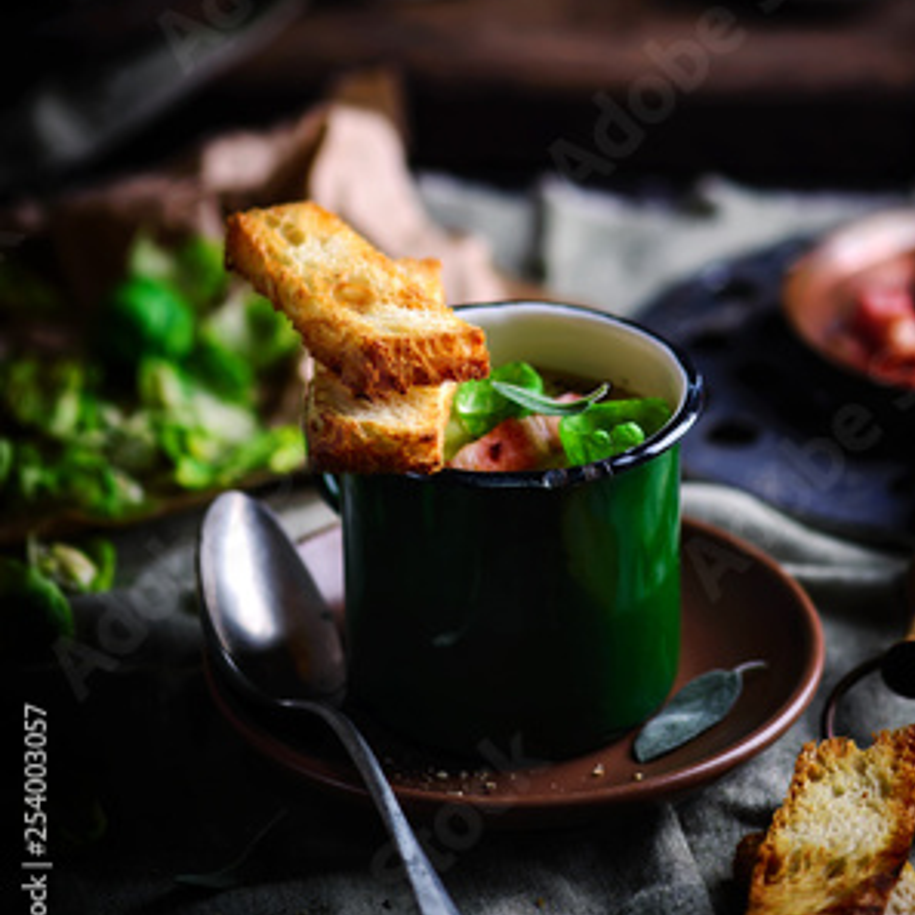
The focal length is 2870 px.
From the spot at (740, 817) to the toasted bread slice seen at (352, 300) it is 147mm.
From the lens, the spot at (568, 475) is about 611mm away.
Seen from the camera, the toasted bread slice seen at (352, 300) lies at a depth of 623mm.
Seen from the camera, the brown ceramic saucer lies at a depth of 630mm.
The metal spoon seen at (309, 679) appears at a camera distance of 655mm.
Checking the spot at (867, 272) against the spot at (87, 666), the one with less depth is the spot at (87, 666).
The distance separating the green enamel mug seen at (525, 568) and the metal spoon seen at (309, 679) is roughly 65mm.
